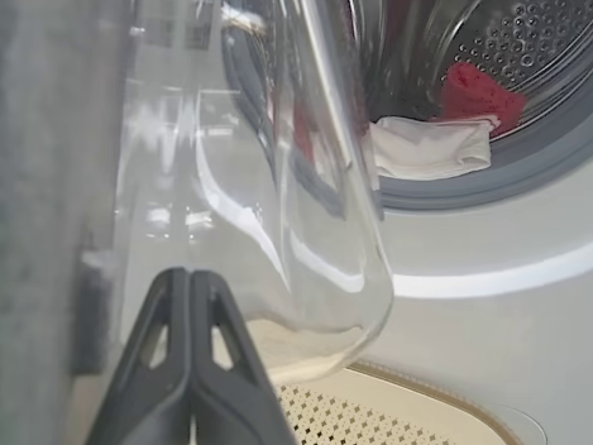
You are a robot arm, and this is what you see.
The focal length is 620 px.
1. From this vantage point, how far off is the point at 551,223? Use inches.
~20.0in.
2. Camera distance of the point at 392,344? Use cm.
~56.6cm.
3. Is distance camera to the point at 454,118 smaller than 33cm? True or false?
False.
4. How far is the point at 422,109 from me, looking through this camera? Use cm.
~59.9cm.
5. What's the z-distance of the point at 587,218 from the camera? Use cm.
~50.2cm.
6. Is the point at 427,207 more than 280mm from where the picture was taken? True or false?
True.
